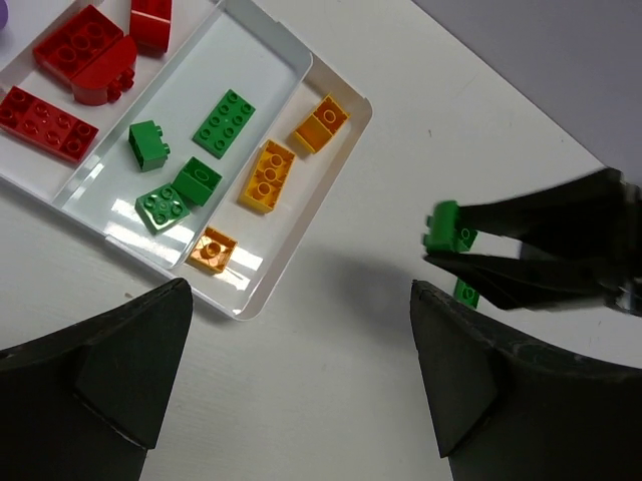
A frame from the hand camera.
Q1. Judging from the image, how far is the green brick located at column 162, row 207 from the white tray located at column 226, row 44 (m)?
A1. The distance is about 0.19 m.

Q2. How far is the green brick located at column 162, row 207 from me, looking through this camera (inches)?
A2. Maybe 13 in.

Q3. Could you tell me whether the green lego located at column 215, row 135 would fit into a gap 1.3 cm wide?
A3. nope

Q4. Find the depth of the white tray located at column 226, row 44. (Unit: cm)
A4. Looks like 40 cm.

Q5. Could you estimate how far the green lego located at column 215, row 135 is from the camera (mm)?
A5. I'd estimate 369 mm.

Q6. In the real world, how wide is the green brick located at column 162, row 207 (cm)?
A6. About 4 cm, judging by the image.

